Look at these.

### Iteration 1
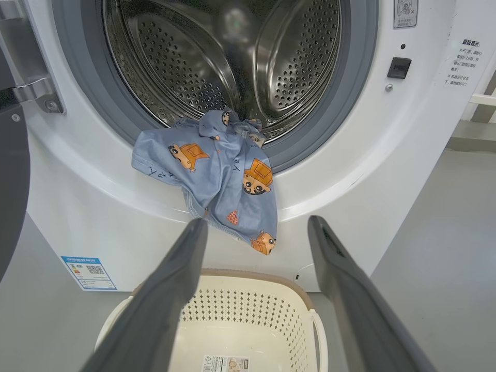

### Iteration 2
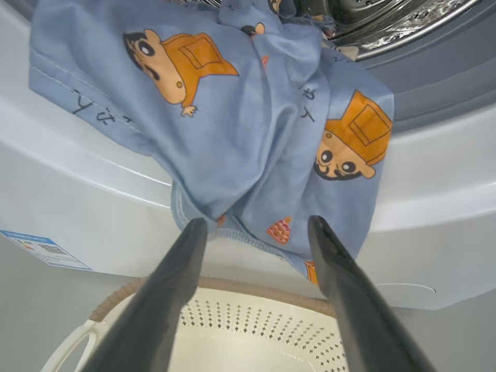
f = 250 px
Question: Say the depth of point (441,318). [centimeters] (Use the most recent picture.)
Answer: Point (441,318) sits about 35.7 cm away.

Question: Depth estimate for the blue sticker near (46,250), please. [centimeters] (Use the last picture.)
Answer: It's roughly 30.6 cm from the lens.

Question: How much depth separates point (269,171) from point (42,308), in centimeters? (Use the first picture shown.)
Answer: Point (42,308) is farther by 16.7 cm.

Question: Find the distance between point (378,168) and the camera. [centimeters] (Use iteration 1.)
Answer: I'd estimate 32.4 cm.

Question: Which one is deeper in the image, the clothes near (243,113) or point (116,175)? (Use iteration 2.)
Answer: Point (116,175) sits farther back.

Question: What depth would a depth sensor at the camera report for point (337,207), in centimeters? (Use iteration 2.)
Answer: That's 15.9 cm.

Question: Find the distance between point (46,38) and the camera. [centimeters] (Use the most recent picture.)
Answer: Somewhere near 10.3 cm.

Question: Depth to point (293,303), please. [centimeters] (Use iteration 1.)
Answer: The camera is 41.2 cm from point (293,303).

